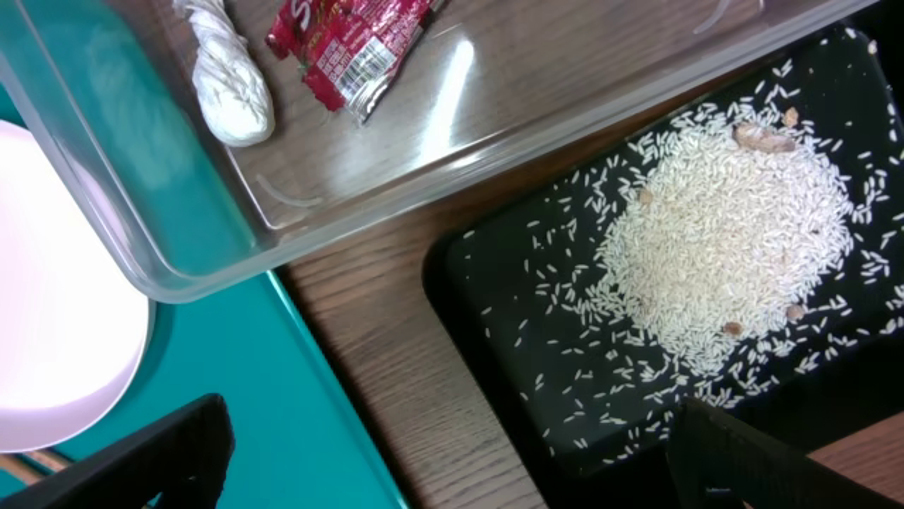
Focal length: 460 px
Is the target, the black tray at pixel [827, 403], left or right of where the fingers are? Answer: Right.
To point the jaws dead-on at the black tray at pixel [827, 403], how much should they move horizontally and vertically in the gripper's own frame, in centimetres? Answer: 20.6 cm to the right / 10.7 cm down.
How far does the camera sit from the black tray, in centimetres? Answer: ~24.8 cm.
